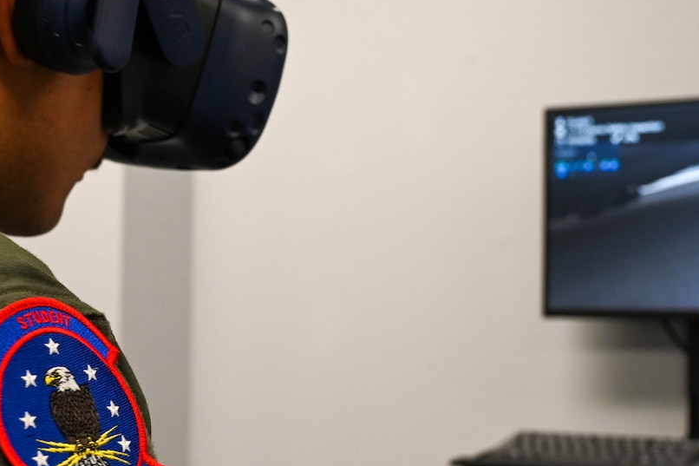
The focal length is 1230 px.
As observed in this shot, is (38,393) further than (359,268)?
No

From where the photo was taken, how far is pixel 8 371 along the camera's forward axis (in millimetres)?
528

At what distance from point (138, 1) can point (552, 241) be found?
4.35 ft

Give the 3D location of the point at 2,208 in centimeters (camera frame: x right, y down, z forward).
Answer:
(-24, -2, 82)

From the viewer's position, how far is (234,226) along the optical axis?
249cm

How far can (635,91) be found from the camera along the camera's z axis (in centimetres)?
219

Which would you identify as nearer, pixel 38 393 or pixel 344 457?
pixel 38 393

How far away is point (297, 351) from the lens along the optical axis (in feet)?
7.89

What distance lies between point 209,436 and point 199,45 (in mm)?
1655

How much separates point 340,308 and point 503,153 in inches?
16.7

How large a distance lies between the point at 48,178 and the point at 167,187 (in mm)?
1590

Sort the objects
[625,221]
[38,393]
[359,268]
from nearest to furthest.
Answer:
[38,393], [625,221], [359,268]

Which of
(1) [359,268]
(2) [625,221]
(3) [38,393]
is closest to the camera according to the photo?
(3) [38,393]

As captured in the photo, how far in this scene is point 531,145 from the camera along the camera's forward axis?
2252 mm

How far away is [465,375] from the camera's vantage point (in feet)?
7.42

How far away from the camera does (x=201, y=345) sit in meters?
2.49

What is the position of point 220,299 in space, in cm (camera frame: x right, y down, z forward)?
(-26, 14, 248)

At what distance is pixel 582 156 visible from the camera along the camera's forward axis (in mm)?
2033

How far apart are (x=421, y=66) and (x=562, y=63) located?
266 mm

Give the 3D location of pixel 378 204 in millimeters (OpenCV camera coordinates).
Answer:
(53, -53, 2363)

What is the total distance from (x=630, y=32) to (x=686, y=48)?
0.10 meters

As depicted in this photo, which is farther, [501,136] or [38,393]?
[501,136]

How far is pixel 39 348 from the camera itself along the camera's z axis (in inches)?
21.4
